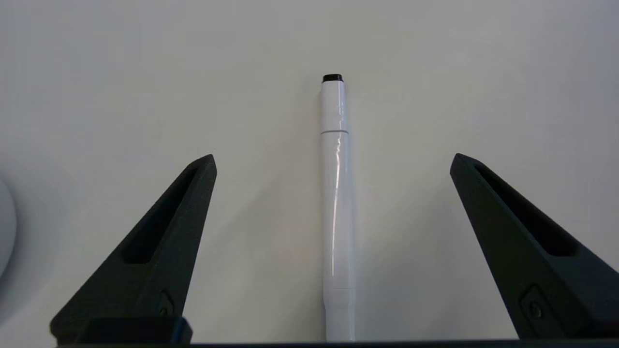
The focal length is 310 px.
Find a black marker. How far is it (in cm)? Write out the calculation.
Pixel: (336, 202)
Opposite edges: (322, 208), (354, 207)
Size in pixels = sqrt((354 - 322)^2 + (208 - 207)^2) = 32 px
Physical size ≈ 1.7 cm
Distance from the camera = focal length * physical size / size in pixels = 310 * 1.7 / 32 = 16.5 cm
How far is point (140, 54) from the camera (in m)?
0.21
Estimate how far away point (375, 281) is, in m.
0.16
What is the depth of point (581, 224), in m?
0.16
